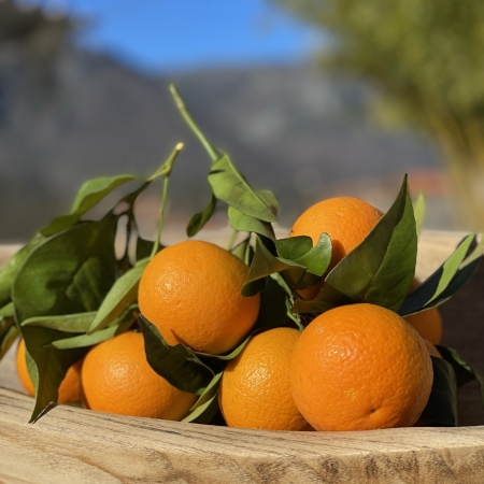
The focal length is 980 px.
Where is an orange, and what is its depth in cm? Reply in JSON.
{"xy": [360, 370], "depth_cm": 47.4}
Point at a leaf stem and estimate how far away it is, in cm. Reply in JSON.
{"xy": [165, 197], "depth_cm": 60.1}
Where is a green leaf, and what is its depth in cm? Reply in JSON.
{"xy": [381, 259], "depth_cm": 50.2}
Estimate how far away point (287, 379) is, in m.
0.515
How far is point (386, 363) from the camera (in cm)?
47.5
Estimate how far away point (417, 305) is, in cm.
56.0
